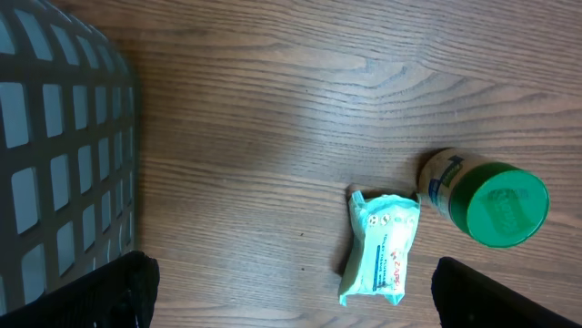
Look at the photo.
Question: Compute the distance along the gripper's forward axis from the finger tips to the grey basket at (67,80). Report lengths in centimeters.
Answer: 7.7 centimeters

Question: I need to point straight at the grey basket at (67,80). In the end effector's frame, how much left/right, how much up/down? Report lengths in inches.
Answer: 4.3 inches left and 1.8 inches up

